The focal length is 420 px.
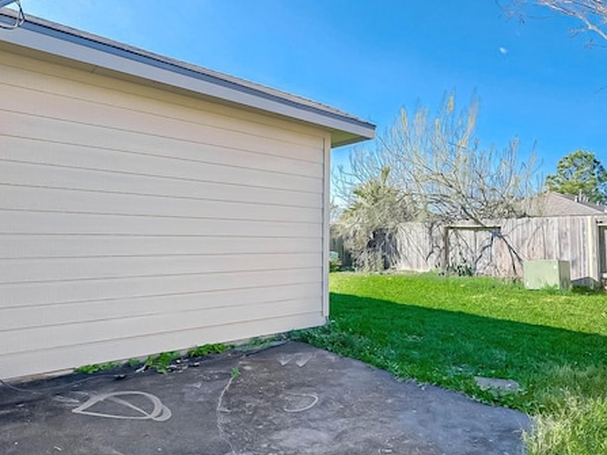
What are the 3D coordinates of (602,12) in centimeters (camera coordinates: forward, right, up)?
(275, 202, 145)

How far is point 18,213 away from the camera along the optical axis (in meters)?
3.39

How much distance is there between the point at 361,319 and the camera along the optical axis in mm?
5804

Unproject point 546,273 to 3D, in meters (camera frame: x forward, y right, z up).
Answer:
(8.39, 5.01, -0.95)

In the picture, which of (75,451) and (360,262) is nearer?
(75,451)

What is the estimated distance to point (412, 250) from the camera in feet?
41.0

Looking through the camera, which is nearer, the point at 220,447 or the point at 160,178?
the point at 220,447

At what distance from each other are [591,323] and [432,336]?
7.76 feet

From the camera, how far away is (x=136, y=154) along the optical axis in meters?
3.96

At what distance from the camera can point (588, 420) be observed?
8.00 ft

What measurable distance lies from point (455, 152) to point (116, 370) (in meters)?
10.3

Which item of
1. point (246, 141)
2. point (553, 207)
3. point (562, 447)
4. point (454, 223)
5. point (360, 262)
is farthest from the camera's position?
point (553, 207)

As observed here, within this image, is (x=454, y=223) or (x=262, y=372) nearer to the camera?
(x=262, y=372)

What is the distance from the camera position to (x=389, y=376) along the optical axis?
3559mm

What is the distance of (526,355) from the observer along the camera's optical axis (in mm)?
4067

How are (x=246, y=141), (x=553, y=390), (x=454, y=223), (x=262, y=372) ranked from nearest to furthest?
(x=553, y=390) → (x=262, y=372) → (x=246, y=141) → (x=454, y=223)

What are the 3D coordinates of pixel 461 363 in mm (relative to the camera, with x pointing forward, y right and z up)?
(3873, 1484, -1276)

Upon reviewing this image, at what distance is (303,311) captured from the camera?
512 cm

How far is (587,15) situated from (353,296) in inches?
245

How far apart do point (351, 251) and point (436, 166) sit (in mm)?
3934

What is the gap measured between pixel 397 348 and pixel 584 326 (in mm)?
2822

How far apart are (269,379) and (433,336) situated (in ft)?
7.65

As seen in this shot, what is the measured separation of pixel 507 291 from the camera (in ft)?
27.9
